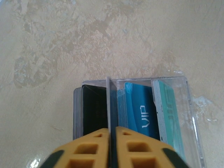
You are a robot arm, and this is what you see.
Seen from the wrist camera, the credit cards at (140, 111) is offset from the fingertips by 1.1 inches to the right.
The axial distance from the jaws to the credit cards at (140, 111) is 1.4 inches.
